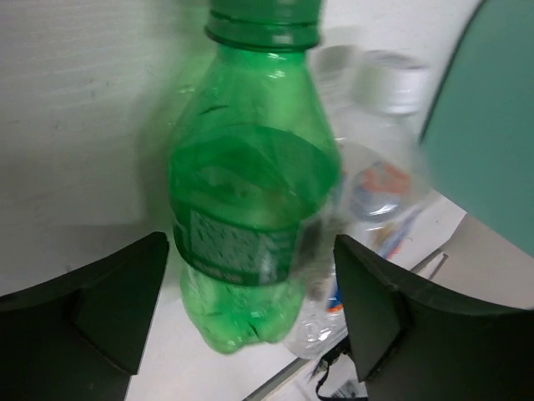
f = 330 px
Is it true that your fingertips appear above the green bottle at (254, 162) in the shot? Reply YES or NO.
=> NO.
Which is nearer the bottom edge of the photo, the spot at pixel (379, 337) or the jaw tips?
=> The spot at pixel (379, 337).
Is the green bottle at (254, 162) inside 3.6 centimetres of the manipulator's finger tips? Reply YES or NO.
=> NO.
